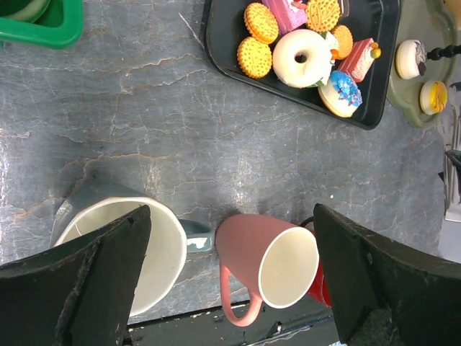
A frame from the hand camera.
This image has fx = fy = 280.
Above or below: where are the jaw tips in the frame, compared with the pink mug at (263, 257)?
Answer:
above
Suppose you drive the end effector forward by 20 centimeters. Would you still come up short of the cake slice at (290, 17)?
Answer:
yes
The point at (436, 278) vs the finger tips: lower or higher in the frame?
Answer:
lower
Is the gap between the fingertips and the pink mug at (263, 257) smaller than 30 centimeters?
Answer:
yes
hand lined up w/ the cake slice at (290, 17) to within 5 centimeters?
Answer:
no
